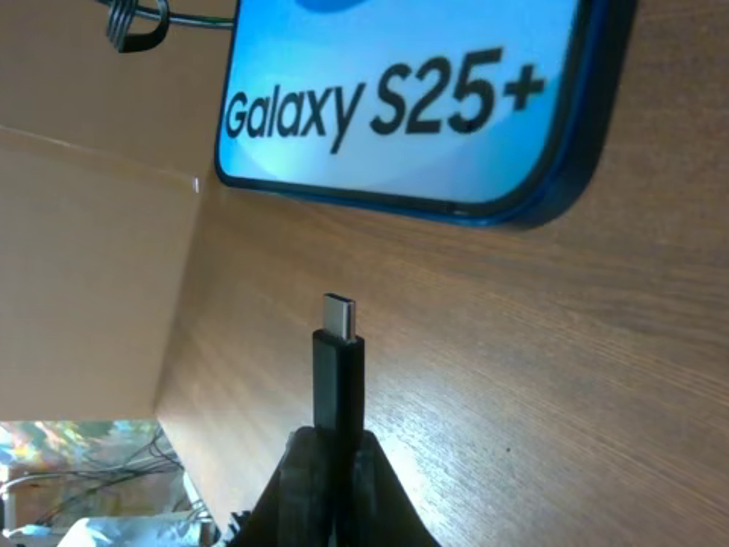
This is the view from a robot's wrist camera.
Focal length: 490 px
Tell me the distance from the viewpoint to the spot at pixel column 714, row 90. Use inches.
10.0 in
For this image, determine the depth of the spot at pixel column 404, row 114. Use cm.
6.2 cm
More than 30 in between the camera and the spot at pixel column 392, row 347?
No
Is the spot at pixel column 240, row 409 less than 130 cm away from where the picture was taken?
Yes
